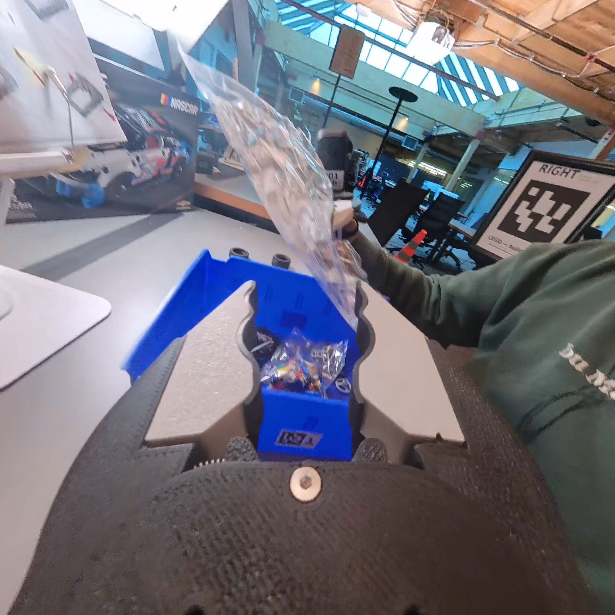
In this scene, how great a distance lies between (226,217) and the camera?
773 millimetres

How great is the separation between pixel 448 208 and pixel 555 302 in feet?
11.48

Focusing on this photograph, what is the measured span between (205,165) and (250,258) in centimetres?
48.8

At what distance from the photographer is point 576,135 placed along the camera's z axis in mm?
4890

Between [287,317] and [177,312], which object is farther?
[287,317]

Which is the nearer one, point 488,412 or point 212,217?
point 488,412

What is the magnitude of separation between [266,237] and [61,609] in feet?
2.50

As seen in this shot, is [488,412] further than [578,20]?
No

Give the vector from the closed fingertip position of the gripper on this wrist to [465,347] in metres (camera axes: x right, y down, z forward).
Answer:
(0.349, 0.102, 0.418)

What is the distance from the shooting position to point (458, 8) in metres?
3.65

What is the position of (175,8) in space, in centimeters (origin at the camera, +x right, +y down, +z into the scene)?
(-25.5, -57.7, 49.7)

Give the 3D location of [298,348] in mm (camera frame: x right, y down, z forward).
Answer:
(-13, 56, 356)

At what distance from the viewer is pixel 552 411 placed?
0.907 feet

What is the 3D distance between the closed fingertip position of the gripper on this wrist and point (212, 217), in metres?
0.69

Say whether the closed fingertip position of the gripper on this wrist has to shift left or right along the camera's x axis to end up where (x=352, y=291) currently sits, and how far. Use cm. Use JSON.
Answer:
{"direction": "right", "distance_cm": 4.1}

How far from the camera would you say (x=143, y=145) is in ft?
1.75

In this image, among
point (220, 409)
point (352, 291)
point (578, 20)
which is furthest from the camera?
point (578, 20)

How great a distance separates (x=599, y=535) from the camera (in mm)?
208

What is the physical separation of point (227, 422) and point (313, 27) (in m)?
7.25

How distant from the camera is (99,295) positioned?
1.155ft

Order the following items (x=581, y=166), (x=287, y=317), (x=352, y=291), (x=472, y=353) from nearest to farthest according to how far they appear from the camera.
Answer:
(x=352, y=291) < (x=287, y=317) < (x=472, y=353) < (x=581, y=166)

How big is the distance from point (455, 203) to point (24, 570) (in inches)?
156.08

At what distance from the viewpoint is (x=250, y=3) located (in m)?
4.69

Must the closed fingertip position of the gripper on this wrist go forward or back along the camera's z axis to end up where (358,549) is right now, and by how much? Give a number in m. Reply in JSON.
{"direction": "back", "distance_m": 0.110}

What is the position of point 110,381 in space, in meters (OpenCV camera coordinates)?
(-0.199, 0.075, 0.261)

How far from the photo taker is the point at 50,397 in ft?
0.76

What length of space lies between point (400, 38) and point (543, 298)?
6.62 metres
